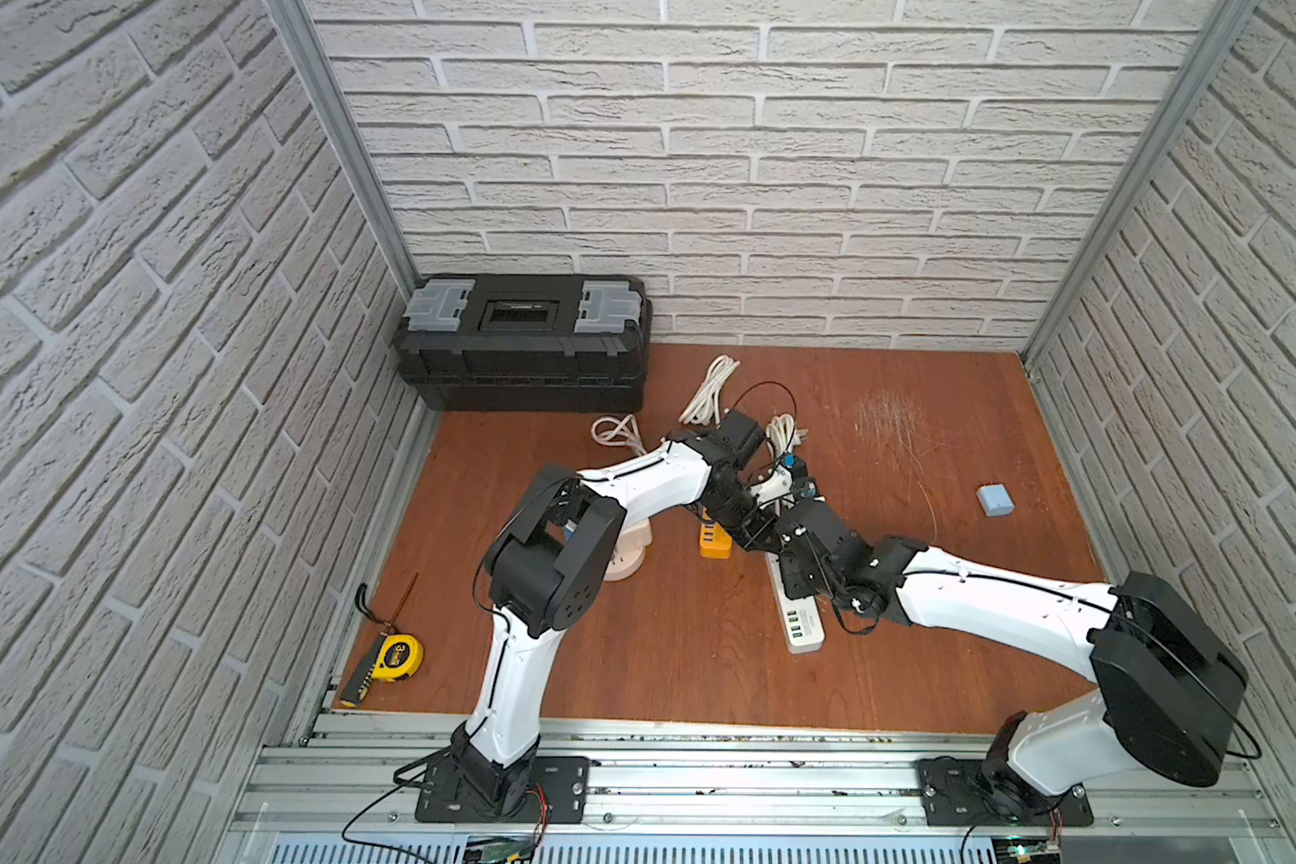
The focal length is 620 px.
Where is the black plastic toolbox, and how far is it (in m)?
(463, 342), 1.005 m
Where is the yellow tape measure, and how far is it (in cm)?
(392, 657), 83.5 cm
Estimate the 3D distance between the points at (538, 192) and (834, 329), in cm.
60.7
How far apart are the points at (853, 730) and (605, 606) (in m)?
0.378
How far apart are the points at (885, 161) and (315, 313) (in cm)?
87.3
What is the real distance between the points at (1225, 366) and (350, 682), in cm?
121.7
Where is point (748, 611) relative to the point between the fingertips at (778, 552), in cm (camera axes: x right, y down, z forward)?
-4.8, 8.1, -2.2
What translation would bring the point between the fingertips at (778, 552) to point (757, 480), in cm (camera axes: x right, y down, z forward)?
-3.8, -11.5, -6.8
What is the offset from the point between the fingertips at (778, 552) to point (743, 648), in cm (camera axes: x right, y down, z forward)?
-5.6, 12.4, -5.4
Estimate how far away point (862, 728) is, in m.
0.811
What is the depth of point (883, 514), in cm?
100.3
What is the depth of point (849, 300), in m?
1.185
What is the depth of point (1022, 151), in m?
0.954
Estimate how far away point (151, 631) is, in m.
0.619
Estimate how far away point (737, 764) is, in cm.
78.9
